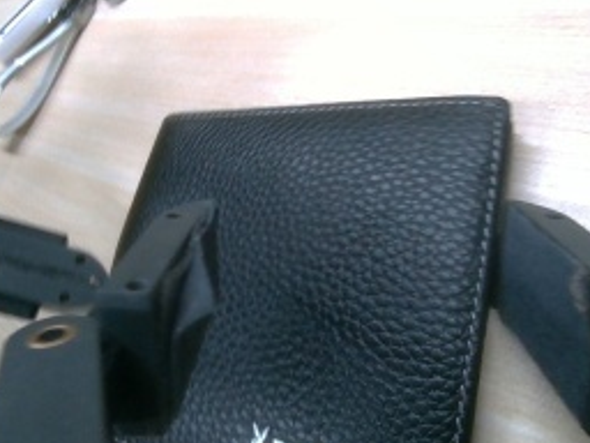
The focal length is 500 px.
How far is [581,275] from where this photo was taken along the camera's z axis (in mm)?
68

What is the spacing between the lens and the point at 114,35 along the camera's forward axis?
0.252 meters

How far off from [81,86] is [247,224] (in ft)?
0.526

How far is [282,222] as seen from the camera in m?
0.134

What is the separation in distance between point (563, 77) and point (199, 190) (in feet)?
0.340

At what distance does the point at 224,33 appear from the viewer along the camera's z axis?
0.198 metres

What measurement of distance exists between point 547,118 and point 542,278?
53 mm

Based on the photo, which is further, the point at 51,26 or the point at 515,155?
the point at 51,26

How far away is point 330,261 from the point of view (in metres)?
0.122

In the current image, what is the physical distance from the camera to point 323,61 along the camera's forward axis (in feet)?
0.530

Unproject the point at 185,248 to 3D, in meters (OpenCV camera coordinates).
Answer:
(-0.018, 0.004, 0.083)

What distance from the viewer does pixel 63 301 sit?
0.149 metres

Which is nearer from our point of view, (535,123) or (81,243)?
(535,123)

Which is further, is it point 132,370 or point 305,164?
point 305,164

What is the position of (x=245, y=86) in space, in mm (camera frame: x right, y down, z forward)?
(-18, -49, 179)

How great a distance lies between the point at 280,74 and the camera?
0.171m

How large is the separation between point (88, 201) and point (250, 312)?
4.46 inches

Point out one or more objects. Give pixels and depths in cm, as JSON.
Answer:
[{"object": "wallet", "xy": [342, 271], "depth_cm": 12.0}, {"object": "key fob", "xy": [35, 17], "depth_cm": 27.0}]
